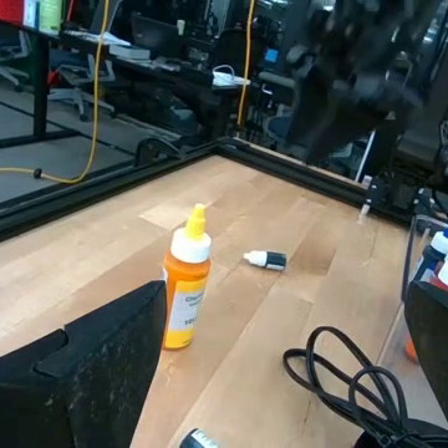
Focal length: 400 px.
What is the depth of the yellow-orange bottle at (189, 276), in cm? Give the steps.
Physical span ≈ 3.1 cm
Edge pixels: (165, 275), (207, 278)
Apparent span = √((207 − 165)² + (278 − 275)²) = 42 px
Distance = focal length × physical span ÷ apparent span = 400 × 3.1 ÷ 42 = 29.5 cm
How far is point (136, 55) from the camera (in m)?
2.07
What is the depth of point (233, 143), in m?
0.85
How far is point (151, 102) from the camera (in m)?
3.65
